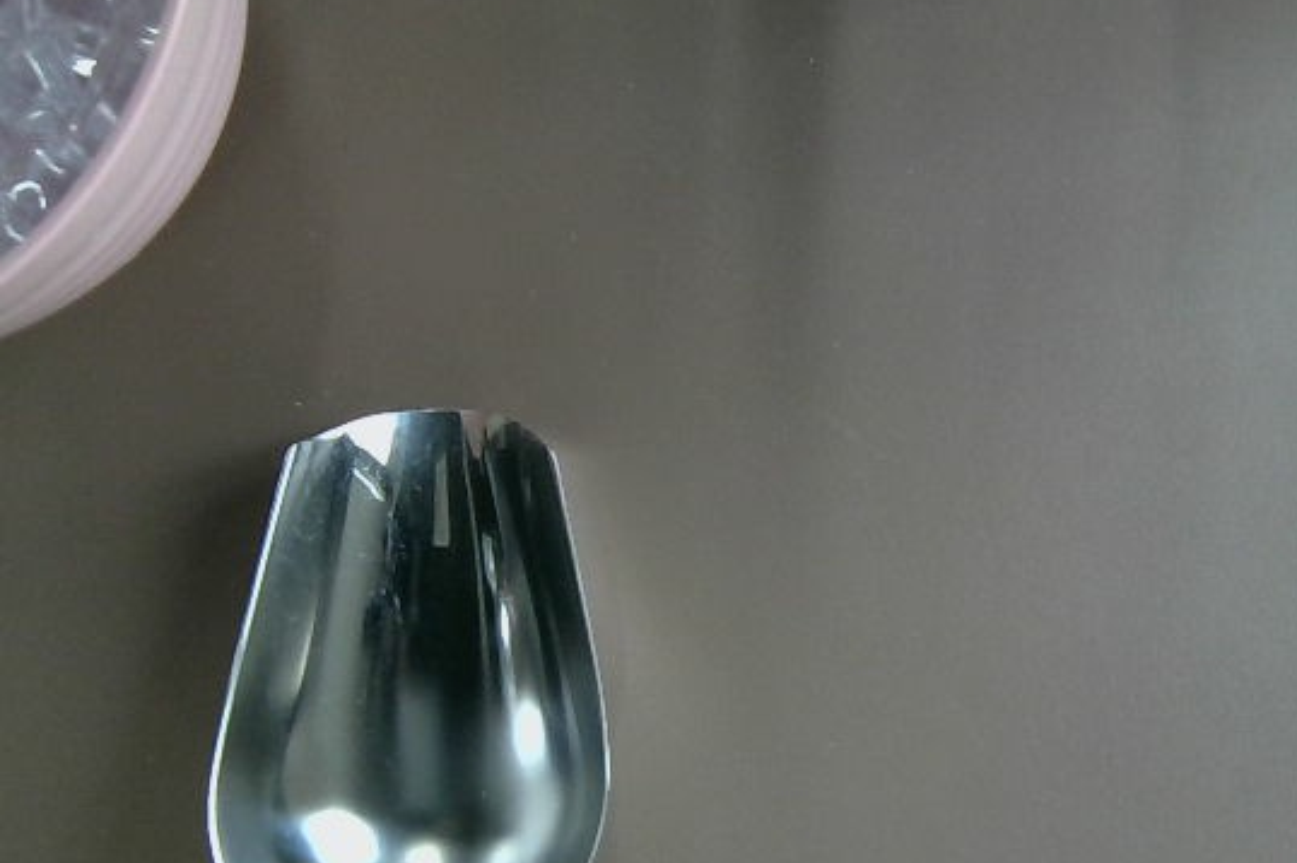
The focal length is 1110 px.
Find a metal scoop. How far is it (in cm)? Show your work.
Pixel: (411, 784)
Edges: (225, 715), (606, 791)
Apparent span = √((606 − 225)² + (791 − 715)²) = 389 px
Real span ≈ 9.6 cm
Distance from the camera = focal length × real span ÷ apparent span = 1110 × 9.6 ÷ 389 = 27.4 cm
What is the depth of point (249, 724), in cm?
27.7
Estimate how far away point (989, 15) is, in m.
0.312
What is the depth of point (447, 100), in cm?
30.6
